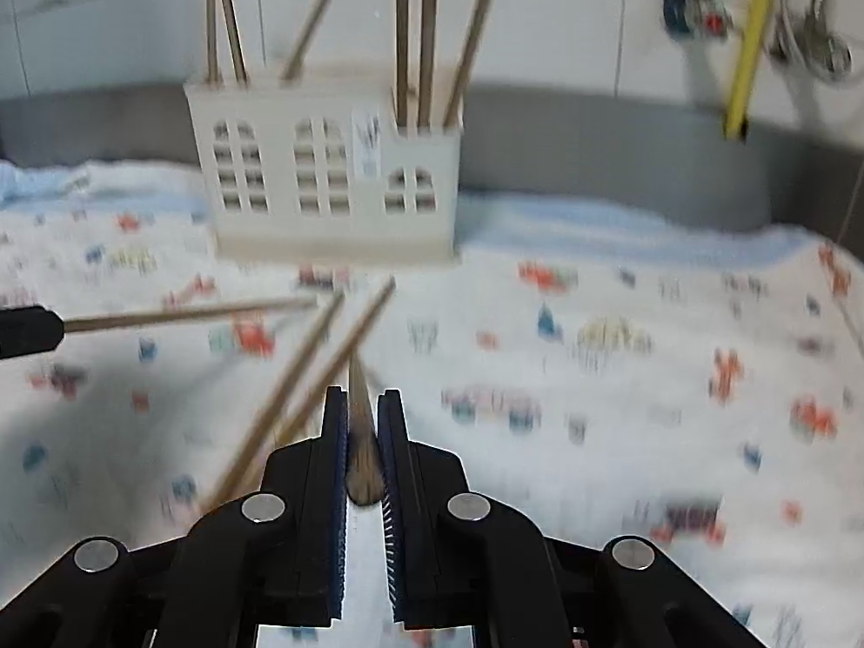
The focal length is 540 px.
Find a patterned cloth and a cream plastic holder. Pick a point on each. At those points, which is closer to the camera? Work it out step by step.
Patterned cloth: at (740, 403), depth ≈ 26.3 cm
Cream plastic holder: at (311, 171), depth ≈ 36.9 cm
Compare the depths: 26.3 < 36.9
Answer: patterned cloth
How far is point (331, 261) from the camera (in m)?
0.408
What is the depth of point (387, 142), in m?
0.352
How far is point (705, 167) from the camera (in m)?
0.415
